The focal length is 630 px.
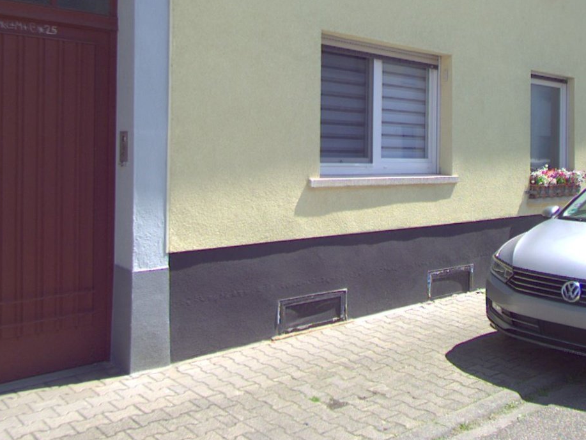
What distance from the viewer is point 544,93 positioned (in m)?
8.19

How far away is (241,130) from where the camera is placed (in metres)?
4.98

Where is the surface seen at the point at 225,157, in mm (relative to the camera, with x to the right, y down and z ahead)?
(-525, -468, 4900)

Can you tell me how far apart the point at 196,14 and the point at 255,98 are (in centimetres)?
80

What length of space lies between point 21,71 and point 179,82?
1.06m

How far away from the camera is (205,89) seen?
4736 mm

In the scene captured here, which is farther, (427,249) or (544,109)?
(544,109)

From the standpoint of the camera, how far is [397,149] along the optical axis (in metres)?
6.69

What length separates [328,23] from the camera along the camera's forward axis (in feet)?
18.0

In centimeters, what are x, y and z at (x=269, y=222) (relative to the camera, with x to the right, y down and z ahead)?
(-19, 2, 524)

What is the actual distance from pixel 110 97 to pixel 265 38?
1.34 metres

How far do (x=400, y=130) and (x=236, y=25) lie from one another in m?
2.53

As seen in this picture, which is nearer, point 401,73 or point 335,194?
point 335,194

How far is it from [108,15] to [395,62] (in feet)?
10.5

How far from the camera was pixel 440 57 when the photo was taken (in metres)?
6.79

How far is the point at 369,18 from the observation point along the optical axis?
5815 millimetres

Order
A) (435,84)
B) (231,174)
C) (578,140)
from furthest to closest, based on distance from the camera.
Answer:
1. (578,140)
2. (435,84)
3. (231,174)

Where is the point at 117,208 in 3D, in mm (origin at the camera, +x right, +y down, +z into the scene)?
(-1281, -83, 4623)

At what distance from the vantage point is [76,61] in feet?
14.2

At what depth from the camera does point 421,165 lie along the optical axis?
22.4 feet

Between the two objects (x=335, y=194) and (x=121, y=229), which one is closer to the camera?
(x=121, y=229)

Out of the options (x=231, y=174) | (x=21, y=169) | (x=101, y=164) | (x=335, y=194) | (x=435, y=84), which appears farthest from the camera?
(x=435, y=84)

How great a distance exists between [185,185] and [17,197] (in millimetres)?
1143
